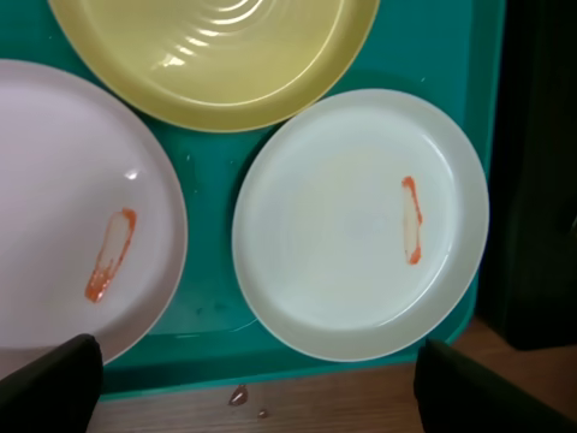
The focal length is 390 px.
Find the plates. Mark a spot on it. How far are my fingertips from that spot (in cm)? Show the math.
Where the fingertips would meet: at (254, 355), depth: about 9.5 cm
Plates: at (361, 223), depth: about 27.9 cm
Ahead = object depth - fingertip depth = 27.9 - 9.5 = 18.4 cm
Right of the fingertips: about 7.4 cm
Down from the fingertips: about -3.0 cm
Total distance = sqrt(ahead^2 + right^2 + down^2) = sqrt(18.4^2 + 7.4^2 + (-3.0)^2) = 20.1 cm
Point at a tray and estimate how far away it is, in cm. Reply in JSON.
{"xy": [438, 48], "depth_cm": 27.1}
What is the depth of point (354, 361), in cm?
28.1
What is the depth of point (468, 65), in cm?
27.7
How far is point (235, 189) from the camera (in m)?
0.259
